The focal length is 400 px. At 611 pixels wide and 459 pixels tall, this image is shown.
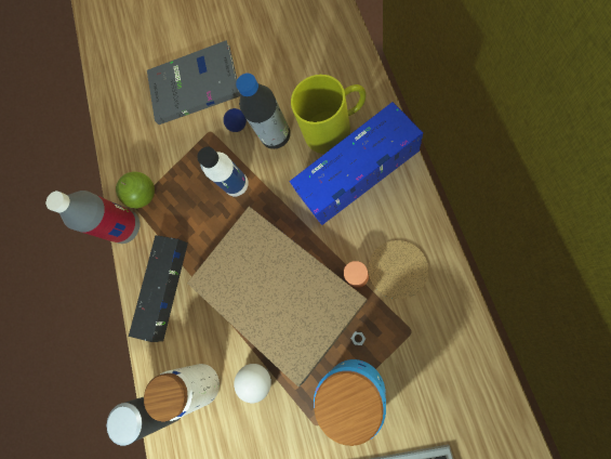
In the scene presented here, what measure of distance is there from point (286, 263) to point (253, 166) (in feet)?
0.679

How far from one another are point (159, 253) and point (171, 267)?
0.112 ft

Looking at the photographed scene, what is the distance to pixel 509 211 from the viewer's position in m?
0.962

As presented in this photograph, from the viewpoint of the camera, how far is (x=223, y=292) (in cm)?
64.0

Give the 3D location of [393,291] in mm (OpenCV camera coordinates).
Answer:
(137, 98, 633)

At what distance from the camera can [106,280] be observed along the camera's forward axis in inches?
64.48

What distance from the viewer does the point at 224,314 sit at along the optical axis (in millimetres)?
632

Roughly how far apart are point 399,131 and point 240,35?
0.409 m

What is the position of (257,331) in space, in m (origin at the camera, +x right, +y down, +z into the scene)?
(-0.074, 0.158, 0.616)

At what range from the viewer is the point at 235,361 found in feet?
2.155

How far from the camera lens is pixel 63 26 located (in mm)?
2010

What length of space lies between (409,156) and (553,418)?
99.2 centimetres

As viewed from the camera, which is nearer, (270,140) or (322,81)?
(322,81)

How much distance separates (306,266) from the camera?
2.050ft

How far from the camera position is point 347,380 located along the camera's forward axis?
0.488 meters
